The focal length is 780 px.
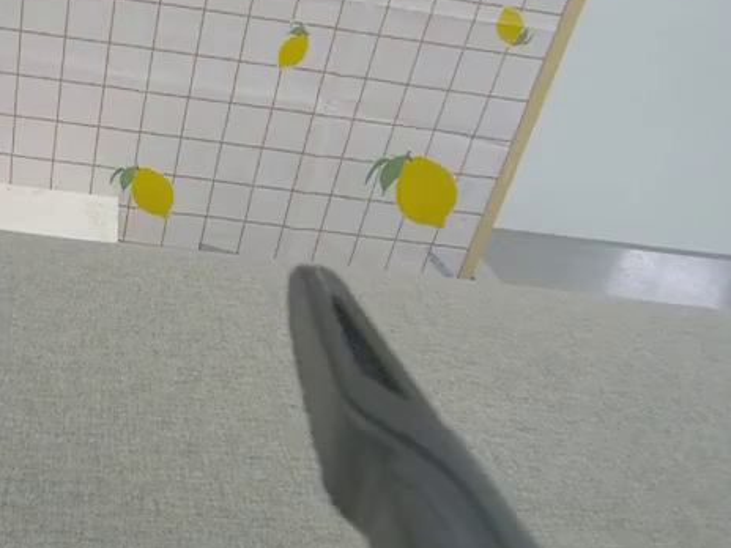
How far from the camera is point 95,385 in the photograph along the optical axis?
297mm

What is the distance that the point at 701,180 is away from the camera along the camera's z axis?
4.440 ft

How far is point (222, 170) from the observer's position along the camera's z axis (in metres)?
0.928

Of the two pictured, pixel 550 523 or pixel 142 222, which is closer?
pixel 550 523

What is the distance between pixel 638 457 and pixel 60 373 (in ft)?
0.792

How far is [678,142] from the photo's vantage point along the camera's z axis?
130.2cm

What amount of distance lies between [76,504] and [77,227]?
0.621 metres

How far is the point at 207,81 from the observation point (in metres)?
0.863

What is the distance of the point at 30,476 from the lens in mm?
247

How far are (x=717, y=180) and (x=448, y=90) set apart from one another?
1.922 feet

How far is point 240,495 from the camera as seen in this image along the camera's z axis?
273 mm

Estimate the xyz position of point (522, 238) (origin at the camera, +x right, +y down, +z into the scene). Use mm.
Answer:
(233, -59, 1347)

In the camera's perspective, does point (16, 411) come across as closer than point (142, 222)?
Yes

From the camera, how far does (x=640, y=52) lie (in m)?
1.201

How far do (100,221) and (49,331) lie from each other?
1.832ft

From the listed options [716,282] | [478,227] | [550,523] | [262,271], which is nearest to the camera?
[550,523]

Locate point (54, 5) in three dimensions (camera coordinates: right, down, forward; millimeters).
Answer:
(-324, -293, 765)

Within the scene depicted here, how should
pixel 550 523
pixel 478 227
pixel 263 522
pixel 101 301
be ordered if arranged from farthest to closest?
pixel 478 227 → pixel 101 301 → pixel 550 523 → pixel 263 522

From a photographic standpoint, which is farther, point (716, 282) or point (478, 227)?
point (716, 282)

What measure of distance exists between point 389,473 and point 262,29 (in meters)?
0.831

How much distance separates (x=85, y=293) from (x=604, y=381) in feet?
0.823

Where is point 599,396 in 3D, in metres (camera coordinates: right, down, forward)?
(0.102, 0.056, 0.406)

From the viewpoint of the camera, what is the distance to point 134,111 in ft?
2.806
